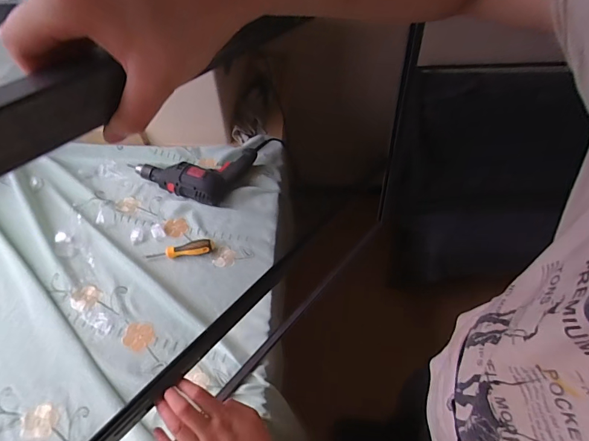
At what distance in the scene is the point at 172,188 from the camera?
2.943ft

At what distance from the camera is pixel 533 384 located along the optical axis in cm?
31.5

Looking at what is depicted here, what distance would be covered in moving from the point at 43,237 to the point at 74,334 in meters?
0.26

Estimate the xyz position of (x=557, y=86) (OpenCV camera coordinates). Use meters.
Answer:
(1.019, -0.519, 1.371)

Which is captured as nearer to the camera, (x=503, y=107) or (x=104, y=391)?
(x=104, y=391)

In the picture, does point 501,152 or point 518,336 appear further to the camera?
point 501,152

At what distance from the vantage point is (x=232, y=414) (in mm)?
446

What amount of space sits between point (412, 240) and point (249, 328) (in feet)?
3.49

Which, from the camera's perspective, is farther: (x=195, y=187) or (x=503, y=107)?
(x=503, y=107)

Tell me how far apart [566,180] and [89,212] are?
171.4 cm

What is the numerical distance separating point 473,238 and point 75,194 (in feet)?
4.89

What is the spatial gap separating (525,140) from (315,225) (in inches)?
37.40

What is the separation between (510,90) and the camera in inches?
55.22

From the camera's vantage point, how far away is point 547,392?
0.992ft

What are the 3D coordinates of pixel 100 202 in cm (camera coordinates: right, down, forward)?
(-49.2, -4.7, 89.8)

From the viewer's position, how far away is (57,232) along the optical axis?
2.745ft

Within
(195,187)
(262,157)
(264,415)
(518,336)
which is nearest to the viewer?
(518,336)

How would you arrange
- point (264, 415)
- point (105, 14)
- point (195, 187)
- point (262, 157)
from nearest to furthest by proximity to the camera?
point (105, 14) → point (264, 415) → point (195, 187) → point (262, 157)

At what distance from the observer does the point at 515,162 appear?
58.12 inches

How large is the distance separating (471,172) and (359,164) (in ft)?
1.53

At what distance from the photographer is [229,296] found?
73.1cm

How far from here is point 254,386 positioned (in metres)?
0.63

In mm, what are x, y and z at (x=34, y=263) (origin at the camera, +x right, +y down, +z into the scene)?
(-582, 97, 795)
